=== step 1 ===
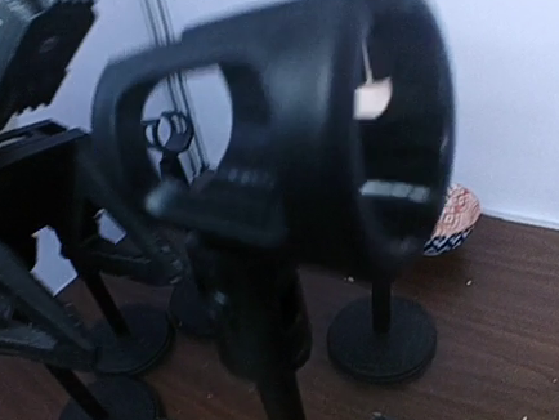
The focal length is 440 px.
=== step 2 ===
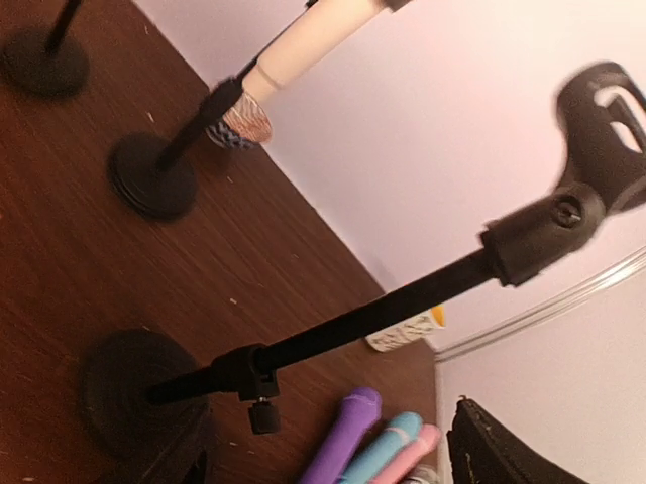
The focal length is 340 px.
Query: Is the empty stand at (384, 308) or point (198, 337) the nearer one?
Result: the empty stand at (384, 308)
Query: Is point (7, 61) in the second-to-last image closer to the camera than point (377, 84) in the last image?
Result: yes
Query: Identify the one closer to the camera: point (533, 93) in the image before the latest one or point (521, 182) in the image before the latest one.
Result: point (533, 93) in the image before the latest one
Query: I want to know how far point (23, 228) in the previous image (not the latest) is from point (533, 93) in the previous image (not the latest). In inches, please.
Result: ~21.1 inches
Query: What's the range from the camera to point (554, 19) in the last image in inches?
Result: ~15.3 inches
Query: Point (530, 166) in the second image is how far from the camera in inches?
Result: ~21.1 inches
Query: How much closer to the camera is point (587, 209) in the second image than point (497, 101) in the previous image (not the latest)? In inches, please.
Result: 16.1 inches
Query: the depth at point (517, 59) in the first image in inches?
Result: ~17.8 inches
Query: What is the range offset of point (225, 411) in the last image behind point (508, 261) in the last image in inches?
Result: ~7.1 inches
